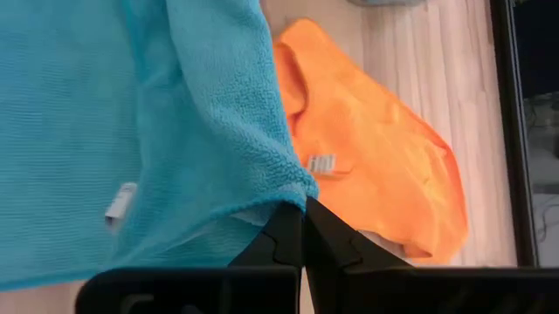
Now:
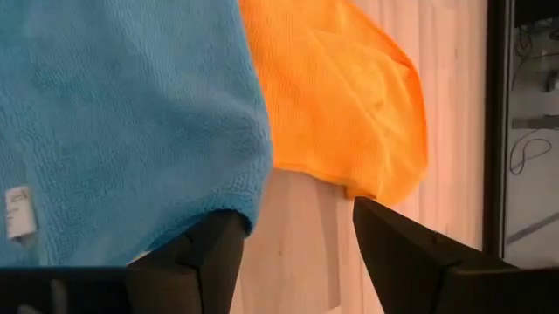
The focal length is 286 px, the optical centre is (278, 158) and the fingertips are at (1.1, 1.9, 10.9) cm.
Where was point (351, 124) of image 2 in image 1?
[410, 196]
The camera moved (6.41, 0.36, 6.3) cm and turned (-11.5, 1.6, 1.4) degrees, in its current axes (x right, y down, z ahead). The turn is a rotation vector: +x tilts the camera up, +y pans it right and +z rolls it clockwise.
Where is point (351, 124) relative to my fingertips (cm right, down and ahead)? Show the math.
Same point in image 1: (410, 196)
Lens distortion: small
Without the rotation = (410, 196) rotated by (11.5, -1.6, -1.4) degrees = (400, 135)
Disparity in x = 400 - 351 = 49 px
Pixels from centre = 400 - 278 = 122 px
Depth = (focal length * move right - pixels from centre * move ahead) / disparity = (286 * 6.41 - 122 * 6.3) / 49 = (1833.26 - 768.6) / 49 = 1064.66 / 49 = 21.7 cm
Right of the camera = (x - centre x) * depth / focal length = (351 - 278) * 21.7 / 286 = 5.5 cm
Down from the camera = (y - centre y) * depth / focal length = (124 - 158) * 21.7 / 286 = -2.6 cm
Offset = (right, down, depth) - fingertips = (5.5, -2.6, 21.7) - (1.1, 1.9, 10.9) = (4.4, -4.5, 10.8) cm
Would closing now pinch that exact spot? no
